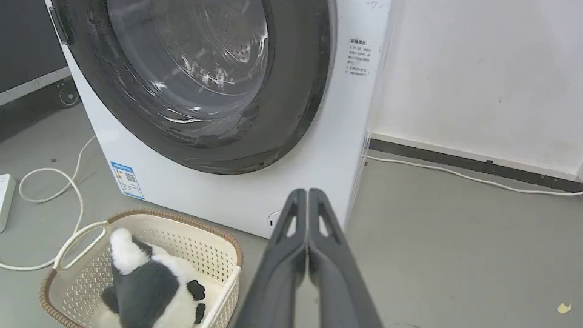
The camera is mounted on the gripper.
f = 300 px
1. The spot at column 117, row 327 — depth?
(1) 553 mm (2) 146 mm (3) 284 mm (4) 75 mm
(1)
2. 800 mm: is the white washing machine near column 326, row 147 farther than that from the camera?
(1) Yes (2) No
(2)
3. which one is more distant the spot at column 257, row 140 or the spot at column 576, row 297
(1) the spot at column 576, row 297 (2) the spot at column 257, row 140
(1)
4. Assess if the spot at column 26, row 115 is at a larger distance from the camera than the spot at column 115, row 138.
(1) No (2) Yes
(2)
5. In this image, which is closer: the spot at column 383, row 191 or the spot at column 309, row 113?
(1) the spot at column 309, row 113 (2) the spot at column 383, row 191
(1)
